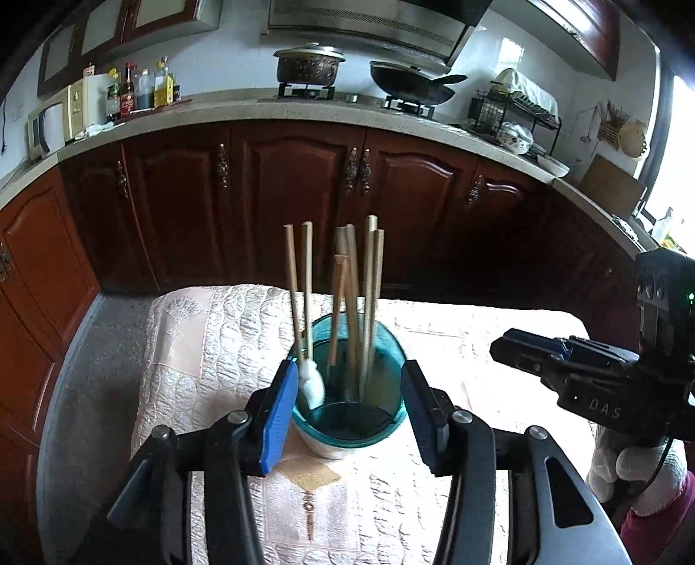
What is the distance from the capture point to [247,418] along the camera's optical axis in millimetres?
76

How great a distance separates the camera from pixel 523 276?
99.2 centimetres

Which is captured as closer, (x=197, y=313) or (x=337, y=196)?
(x=197, y=313)

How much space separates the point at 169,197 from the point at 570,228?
143.0cm

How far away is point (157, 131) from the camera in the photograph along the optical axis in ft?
1.739

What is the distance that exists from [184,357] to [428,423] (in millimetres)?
331

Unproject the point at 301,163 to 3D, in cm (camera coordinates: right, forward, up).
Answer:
(-13.5, 70.9, 39.9)

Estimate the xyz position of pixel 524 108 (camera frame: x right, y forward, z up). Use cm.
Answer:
(85.5, 82.2, 91.3)

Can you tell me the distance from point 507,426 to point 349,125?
31.10 inches

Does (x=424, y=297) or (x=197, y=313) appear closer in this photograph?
(x=197, y=313)

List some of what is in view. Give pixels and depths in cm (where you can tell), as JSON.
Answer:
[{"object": "teal cup", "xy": [348, 430]}, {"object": "white spoon", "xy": [311, 383]}, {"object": "pot", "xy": [309, 65]}, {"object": "cream quilted tablecloth", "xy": [209, 348], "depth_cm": 31.4}, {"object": "wok", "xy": [413, 85], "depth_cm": 66.9}]

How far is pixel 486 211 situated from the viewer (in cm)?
87.8

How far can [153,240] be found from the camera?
79.9 cm

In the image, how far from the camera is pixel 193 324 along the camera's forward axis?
32.5cm

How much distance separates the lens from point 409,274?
42.04 inches

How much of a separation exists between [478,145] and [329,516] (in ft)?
3.149

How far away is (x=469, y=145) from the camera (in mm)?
674

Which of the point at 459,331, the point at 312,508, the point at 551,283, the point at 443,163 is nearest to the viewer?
the point at 312,508
